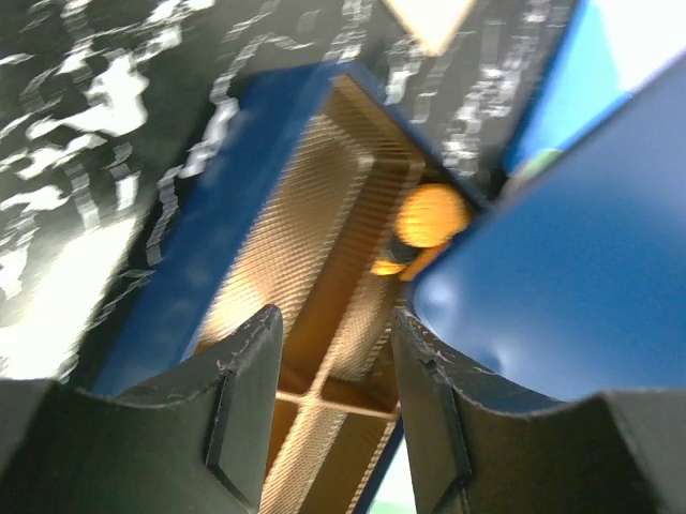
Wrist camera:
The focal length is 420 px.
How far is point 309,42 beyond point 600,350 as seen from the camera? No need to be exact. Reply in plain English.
It's 4 centimetres farther away.

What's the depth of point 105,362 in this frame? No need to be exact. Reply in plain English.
Somewhere near 25 centimetres.

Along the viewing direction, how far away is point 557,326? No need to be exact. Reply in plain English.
Point 557,326 sits about 23 centimetres away.

